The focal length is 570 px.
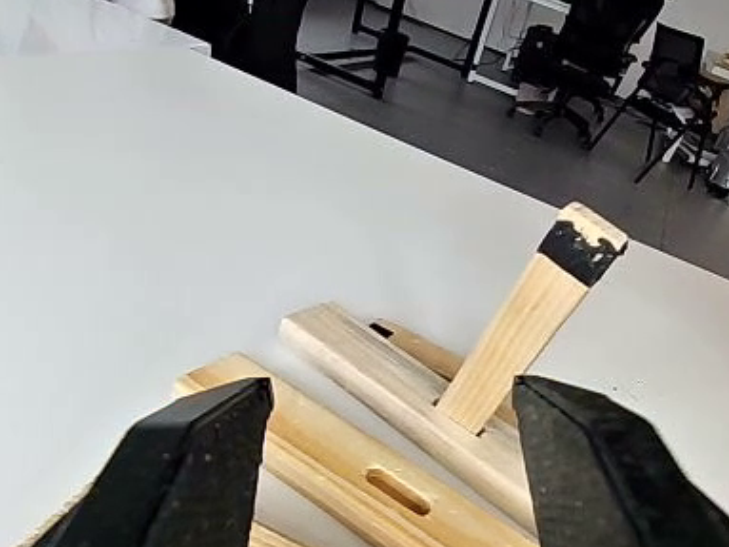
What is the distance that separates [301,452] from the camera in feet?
0.774

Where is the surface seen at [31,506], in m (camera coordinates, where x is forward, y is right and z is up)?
(0.209, -0.125, -0.087)

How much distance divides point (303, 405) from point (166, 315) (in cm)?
10.9

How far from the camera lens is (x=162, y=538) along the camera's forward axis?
5.7 centimetres

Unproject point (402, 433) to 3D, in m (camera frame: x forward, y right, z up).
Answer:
(0.290, 0.020, -0.083)

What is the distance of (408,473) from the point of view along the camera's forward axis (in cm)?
24.2

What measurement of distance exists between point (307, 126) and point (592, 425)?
611 mm

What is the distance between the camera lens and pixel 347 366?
305 mm

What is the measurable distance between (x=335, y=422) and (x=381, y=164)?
0.398m

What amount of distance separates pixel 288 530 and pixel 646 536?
186 millimetres

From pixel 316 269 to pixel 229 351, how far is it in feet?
0.363

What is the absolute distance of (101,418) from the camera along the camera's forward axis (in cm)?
25.4

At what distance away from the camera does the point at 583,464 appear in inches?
2.69

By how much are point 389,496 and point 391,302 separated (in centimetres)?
17.9

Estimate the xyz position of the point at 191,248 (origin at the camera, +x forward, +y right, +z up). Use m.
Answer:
(0.385, -0.113, 0.015)

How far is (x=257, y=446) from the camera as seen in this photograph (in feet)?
0.306

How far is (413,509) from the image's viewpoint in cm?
23.2

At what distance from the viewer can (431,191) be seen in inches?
23.13
